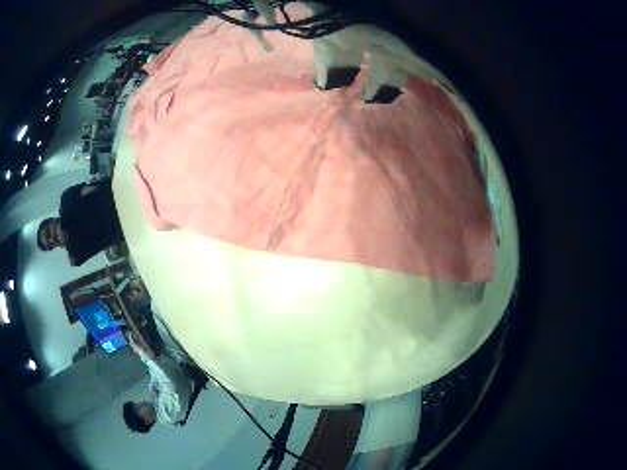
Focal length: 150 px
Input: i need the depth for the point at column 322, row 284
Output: about 10.4 cm
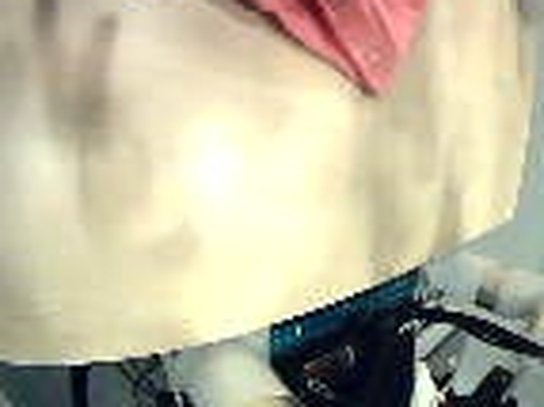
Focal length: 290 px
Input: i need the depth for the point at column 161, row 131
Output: about 21.9 cm
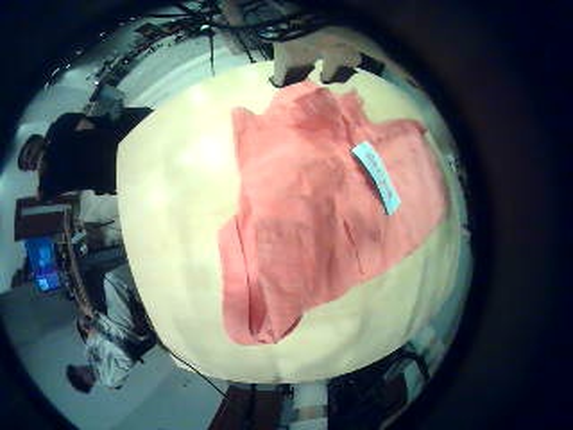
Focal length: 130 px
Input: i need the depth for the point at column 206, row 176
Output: about 20.4 cm
